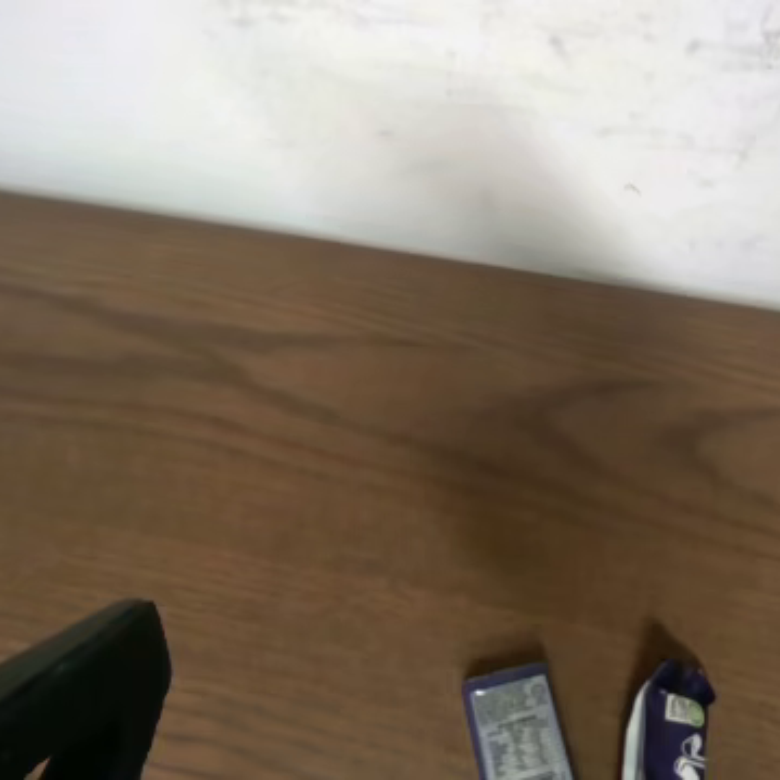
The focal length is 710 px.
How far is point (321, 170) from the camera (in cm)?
45.9
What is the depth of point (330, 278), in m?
0.448
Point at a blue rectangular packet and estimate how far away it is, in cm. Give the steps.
Location: (664, 735)
Edges: (629, 718), (704, 726)
Apparent span = sqrt((704 - 629)^2 + (726 - 718)^2) = 75 px
True span: about 3.3 cm
Depth = focal length * true span / apparent span = 710 * 3.3 / 75 = 31.2 cm
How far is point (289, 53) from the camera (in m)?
0.391
